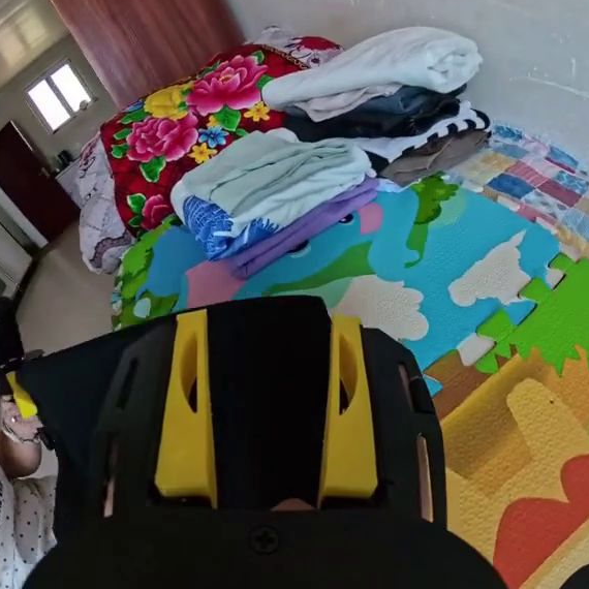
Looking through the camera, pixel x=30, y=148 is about 3.663 metres away.
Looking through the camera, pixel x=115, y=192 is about 0.758 metres away.
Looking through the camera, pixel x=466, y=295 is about 0.355 metres away.
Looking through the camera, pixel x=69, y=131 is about 4.070 metres away.
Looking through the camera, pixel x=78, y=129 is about 4.131 metres away.
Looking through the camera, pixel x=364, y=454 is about 0.064 metres away.
